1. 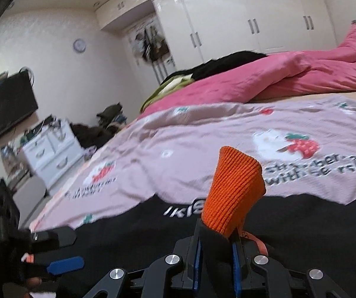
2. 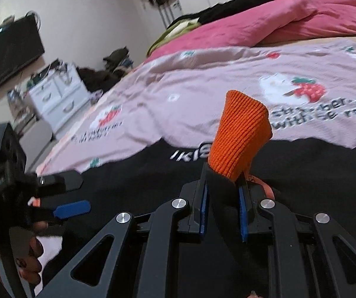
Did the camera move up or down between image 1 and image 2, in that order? down
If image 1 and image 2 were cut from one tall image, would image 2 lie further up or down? down
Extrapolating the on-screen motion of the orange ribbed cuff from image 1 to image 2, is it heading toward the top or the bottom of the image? the top
